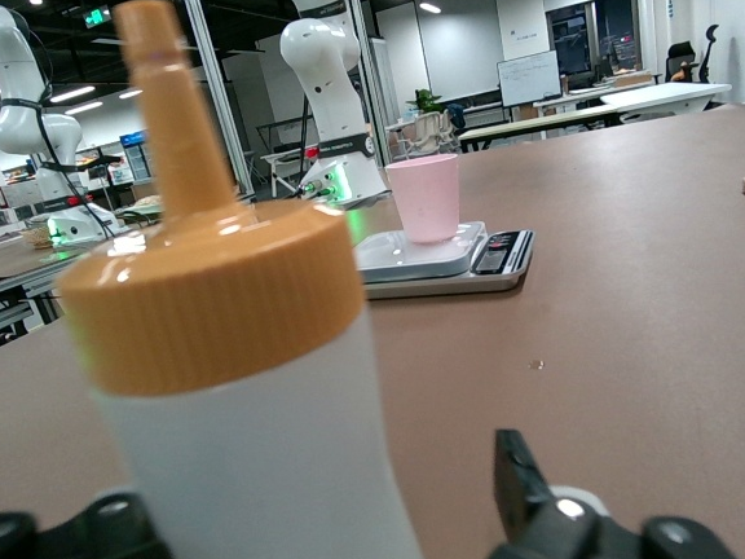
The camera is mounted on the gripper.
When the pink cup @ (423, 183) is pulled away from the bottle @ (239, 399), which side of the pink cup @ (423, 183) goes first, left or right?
Right.
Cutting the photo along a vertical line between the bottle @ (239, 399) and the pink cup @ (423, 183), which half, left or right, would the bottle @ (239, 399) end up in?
Left.
